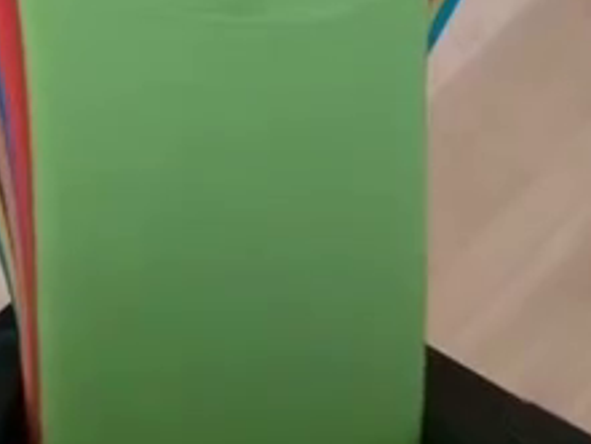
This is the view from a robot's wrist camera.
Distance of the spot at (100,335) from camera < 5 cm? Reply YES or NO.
NO
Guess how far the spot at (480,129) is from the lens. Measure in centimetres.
I'd estimate 35.8 cm.
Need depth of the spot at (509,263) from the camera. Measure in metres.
Close to 0.356 m.
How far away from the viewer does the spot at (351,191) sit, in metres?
The depth is 0.072 m.
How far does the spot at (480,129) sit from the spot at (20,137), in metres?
That's roughly 0.306 m.
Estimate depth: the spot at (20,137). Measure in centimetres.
6.7 cm from the camera.
